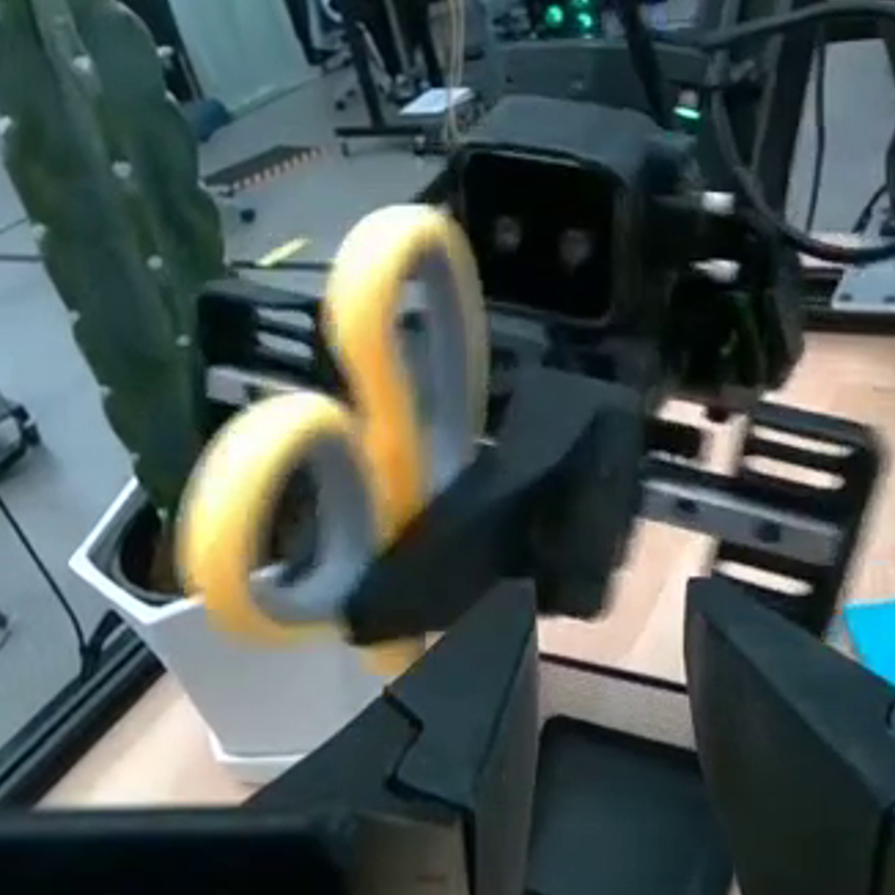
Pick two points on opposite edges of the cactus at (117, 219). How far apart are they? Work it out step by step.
Actual size ≈ 5.9 cm
Endpoints: (40, 250), (201, 187)
Size in pixels = √((201 - 40)² + (250 - 187)²) = 173 px
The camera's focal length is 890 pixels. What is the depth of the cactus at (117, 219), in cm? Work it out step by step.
Depth = focal length × actual size / size in pixels = 890 × 5.9 / 173 = 30.4 cm
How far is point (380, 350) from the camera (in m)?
0.154
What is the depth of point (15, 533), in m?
2.310
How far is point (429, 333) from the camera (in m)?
0.166
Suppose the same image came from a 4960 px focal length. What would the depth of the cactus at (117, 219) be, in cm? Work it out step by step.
Depth = focal length × actual size / size in pixels = 4960 × 5.9 / 173 = 169.2 cm
